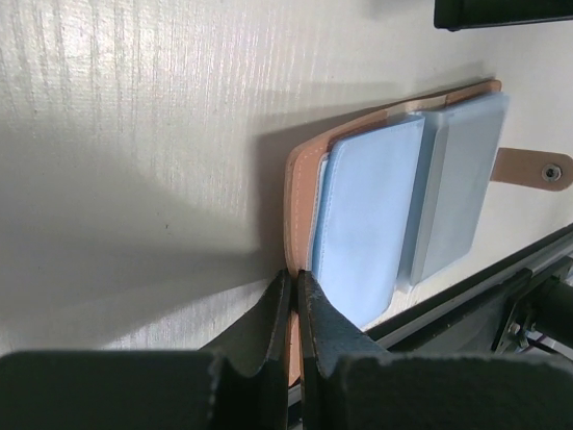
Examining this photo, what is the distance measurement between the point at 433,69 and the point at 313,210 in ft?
0.282

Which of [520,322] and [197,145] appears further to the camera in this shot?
[520,322]

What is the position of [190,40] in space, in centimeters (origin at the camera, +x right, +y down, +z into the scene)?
(-2.3, -4.2, 10.1)

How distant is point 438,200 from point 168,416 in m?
0.188

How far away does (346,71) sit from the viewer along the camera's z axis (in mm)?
140

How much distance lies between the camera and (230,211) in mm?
128

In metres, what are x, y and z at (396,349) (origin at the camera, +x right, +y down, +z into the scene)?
(0.073, 0.089, 0.263)

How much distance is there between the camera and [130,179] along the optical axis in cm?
10.4

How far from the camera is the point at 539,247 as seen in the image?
0.441m

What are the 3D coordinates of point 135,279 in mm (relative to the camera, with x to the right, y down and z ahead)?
(-42, 18, 114)

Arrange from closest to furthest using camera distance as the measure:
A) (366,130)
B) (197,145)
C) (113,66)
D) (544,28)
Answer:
(113,66) < (197,145) < (366,130) < (544,28)

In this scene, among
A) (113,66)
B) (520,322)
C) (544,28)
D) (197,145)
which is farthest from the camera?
(520,322)

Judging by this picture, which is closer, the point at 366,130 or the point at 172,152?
the point at 172,152

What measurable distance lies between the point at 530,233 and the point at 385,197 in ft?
0.918

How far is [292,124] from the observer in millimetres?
132

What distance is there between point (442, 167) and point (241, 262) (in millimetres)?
107

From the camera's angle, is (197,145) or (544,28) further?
(544,28)

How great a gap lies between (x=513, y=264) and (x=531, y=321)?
9.5cm

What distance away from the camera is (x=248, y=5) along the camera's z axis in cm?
10.7

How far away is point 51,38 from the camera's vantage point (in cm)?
8.3

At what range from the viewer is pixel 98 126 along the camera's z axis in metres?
0.094

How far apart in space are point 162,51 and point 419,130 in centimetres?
11.0

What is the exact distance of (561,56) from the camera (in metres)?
0.261
